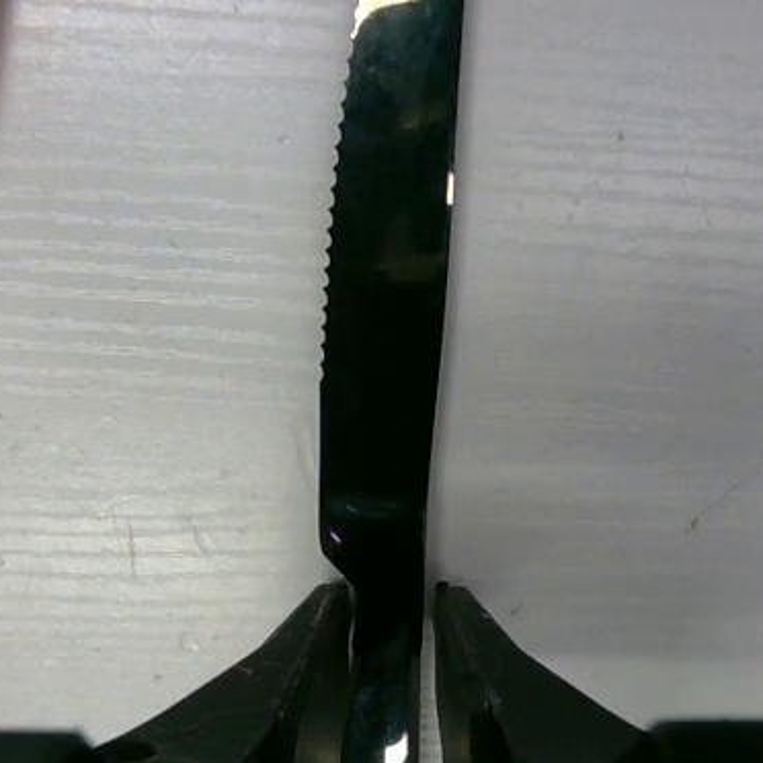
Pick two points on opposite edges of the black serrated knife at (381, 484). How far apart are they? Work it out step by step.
Actual size ≈ 1.8 cm
Edge pixels: (321, 481), (427, 487)
Apparent size = √((427 − 321)² + (487 − 481)²) = 106 px
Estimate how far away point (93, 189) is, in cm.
12.5
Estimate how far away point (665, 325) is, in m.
0.131
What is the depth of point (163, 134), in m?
0.122
